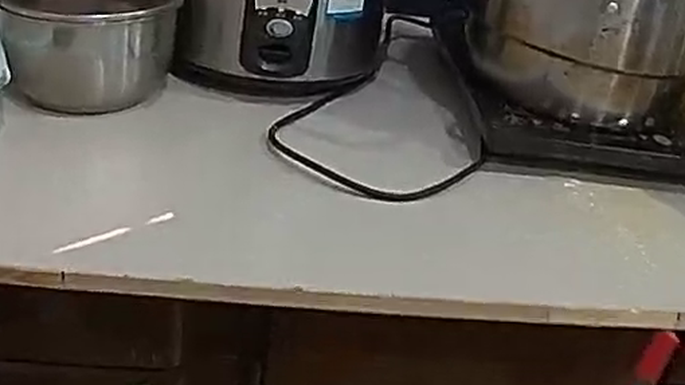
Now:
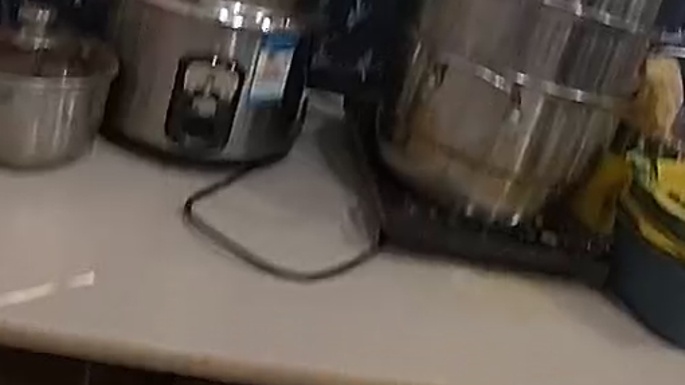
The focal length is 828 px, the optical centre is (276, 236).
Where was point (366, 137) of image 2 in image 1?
[456, 51]
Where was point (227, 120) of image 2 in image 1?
[305, 41]
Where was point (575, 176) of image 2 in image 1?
[683, 70]
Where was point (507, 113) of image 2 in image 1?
[604, 4]
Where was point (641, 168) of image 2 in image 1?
out of view
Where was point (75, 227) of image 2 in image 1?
[150, 166]
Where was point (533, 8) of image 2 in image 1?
out of view
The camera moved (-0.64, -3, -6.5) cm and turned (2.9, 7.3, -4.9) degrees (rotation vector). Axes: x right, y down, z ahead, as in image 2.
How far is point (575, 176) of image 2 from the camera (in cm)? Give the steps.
Match in image 1: (683, 70)
Lens distortion: too large to triangulate
Depth by eye ≈ 87.7 cm
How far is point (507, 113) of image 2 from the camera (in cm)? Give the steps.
Match in image 1: (604, 4)
Lens distortion: too large to triangulate
Depth by eye ≈ 79.7 cm
